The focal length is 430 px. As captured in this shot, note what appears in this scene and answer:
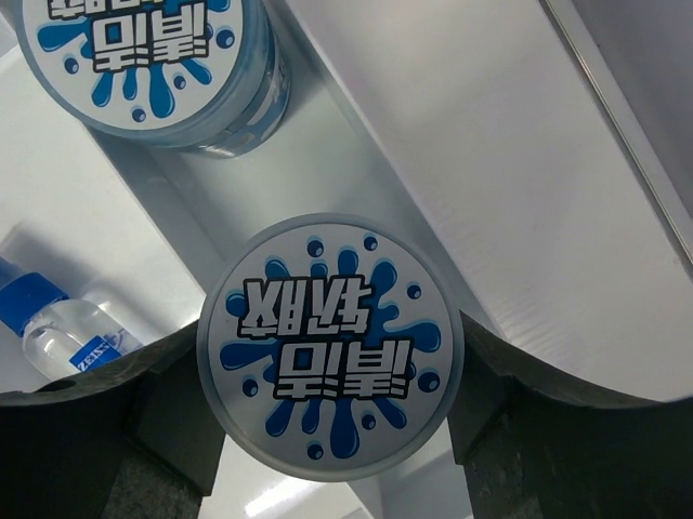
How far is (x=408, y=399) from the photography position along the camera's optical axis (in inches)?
3.61

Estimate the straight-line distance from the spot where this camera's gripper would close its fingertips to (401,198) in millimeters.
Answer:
65

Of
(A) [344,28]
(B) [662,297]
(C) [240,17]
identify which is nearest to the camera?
(C) [240,17]

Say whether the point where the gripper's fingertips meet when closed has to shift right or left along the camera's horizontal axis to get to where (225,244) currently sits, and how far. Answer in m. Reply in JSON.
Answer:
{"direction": "left", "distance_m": 0.052}

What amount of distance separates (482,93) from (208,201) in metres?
0.128

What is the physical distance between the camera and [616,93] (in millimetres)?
195

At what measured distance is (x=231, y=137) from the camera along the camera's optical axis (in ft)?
0.480

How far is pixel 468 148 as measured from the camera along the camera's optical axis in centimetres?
18.7

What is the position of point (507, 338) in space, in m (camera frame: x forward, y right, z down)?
(0.197, 0.070, 0.039)

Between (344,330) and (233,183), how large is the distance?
11.6 centimetres

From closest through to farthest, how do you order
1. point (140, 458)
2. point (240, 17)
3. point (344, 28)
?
point (140, 458), point (240, 17), point (344, 28)

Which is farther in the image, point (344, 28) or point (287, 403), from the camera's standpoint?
point (344, 28)

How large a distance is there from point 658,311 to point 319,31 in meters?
0.201

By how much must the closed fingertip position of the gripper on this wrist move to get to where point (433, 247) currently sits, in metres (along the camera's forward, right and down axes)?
(0.042, 0.041, -0.023)

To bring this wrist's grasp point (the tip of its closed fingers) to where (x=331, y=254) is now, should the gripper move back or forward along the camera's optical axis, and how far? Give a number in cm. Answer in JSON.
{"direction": "back", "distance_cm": 5.6}

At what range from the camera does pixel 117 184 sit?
0.604 ft

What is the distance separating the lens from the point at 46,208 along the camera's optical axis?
18.5cm

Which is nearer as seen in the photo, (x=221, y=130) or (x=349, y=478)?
(x=349, y=478)

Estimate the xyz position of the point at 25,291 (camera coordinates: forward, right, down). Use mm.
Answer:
(170, -133, 14)

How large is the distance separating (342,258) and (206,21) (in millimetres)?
76

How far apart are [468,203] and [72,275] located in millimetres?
181

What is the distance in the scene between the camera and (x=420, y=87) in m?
0.183

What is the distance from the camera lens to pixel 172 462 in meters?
0.088

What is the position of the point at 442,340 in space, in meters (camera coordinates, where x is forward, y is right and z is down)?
(0.094, 0.019, 0.019)

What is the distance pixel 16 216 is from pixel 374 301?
18.1 cm

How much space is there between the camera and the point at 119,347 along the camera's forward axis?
6.84 inches

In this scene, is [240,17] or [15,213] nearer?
[240,17]
